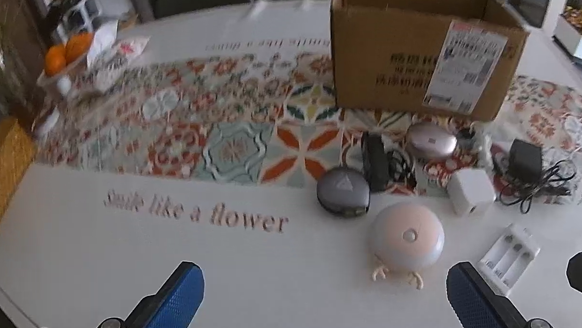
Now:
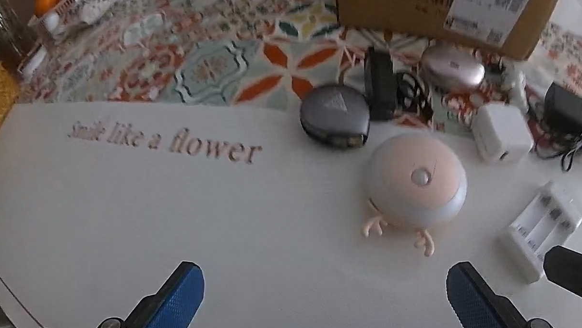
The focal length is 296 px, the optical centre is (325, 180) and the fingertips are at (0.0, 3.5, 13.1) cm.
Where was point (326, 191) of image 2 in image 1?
[341, 250]
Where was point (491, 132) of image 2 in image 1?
[462, 195]
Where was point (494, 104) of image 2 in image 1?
[464, 169]
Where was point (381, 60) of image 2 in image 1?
[375, 144]
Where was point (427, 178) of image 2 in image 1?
[414, 236]
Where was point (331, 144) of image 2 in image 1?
[343, 214]
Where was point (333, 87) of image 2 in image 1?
[341, 170]
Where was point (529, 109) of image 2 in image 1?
[495, 166]
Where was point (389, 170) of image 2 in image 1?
[387, 232]
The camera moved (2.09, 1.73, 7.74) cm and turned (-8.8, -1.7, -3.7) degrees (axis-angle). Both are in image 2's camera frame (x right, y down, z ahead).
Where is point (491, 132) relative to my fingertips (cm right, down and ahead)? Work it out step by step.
In image 1: (462, 195)
Lens distortion: too large to triangulate
Estimated depth ≈ 20.2 cm
Right of the camera ≈ 13.0 cm
Down from the camera ≈ -3.7 cm
Offset = (right, down, depth) - fingertips = (13.0, -3.7, 20.2) - (0.0, 3.5, 13.1) = (13.0, -7.2, 7.1) cm
Is that point where the fingertips would close? no
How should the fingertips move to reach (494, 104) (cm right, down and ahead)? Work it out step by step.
In image 1: (464, 169)
Lens distortion: too large to triangulate
Estimated depth ≈ 21.2 cm
Right of the camera ≈ 14.1 cm
Down from the camera ≈ -6.4 cm
Offset = (right, down, depth) - fingertips = (14.1, -6.4, 21.2) - (0.0, 3.5, 13.1) = (14.1, -9.9, 8.1) cm
Is that point where the fingertips would close? no
